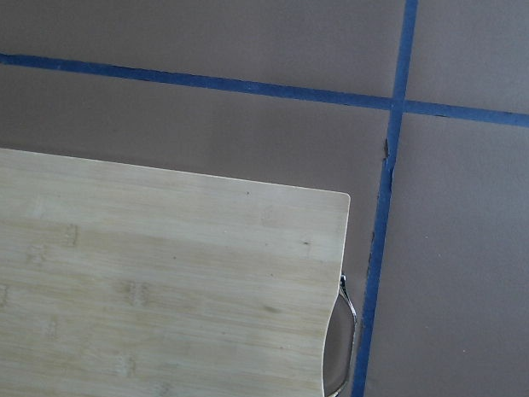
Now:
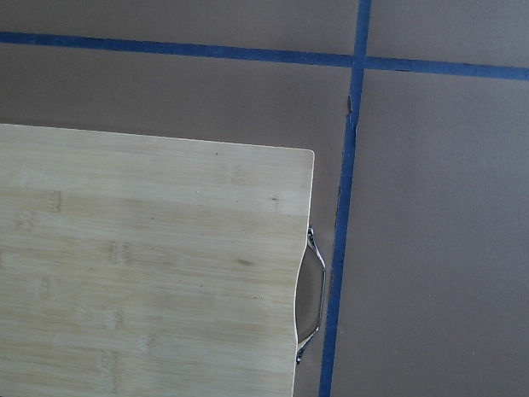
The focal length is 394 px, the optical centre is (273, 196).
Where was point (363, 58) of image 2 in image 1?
[401, 101]
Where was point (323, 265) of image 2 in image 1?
[354, 315]
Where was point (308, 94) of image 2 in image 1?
[344, 135]
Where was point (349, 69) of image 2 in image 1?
[387, 112]
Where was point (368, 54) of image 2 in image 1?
[407, 97]
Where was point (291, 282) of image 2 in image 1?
[320, 332]
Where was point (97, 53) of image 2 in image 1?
[126, 81]
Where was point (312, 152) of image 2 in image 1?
[348, 195]
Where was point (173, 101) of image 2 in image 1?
[203, 135]
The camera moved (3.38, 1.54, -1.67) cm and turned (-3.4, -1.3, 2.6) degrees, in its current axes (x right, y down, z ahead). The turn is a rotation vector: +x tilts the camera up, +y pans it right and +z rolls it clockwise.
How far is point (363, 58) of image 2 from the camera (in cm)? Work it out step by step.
Match in image 1: (401, 101)
Lens distortion: small
With the camera's turn undone = (401, 101) rotated by (3.4, 1.3, -2.6) degrees = (408, 69)
Shift in x = 408 − 363 = 45 px
Pixels from centre = 408 − 273 = 135 px
Depth = (focal length × move right − pixels from centre × move ahead) ÷ shift = (394 × 3.38 − 135 × (-1.67)) ÷ 45 = (1331.72 − (-225.45)) ÷ 45 = 1557.17 ÷ 45 = 34.6 cm
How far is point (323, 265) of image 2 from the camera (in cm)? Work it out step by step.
Match in image 1: (354, 315)
Lens distortion: small
With the camera's turn undone = (354, 315) rotated by (3.4, 1.3, -2.6) degrees = (367, 287)
Shift in x = 367 − 323 = 44 px
Pixels from centre = 367 − 273 = 94 px
Depth = (focal length × move right − pixels from centre × move ahead) ÷ shift = (394 × 3.38 − 94 × (-1.67)) ÷ 44 = (1331.72 − (-156.98)) ÷ 44 = 1488.7 ÷ 44 = 33.8 cm
